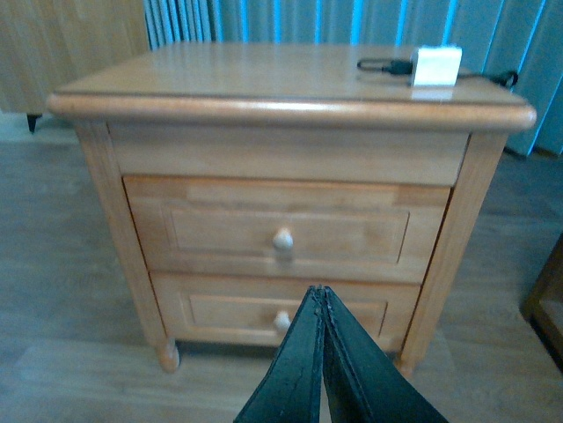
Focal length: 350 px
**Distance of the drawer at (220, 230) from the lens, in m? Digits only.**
0.436

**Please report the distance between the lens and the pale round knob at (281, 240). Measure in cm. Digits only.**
41.9

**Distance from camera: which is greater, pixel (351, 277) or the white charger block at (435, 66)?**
pixel (351, 277)

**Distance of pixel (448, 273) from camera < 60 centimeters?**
Yes.

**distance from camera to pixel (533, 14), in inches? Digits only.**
48.3

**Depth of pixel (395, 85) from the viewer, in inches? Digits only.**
15.2

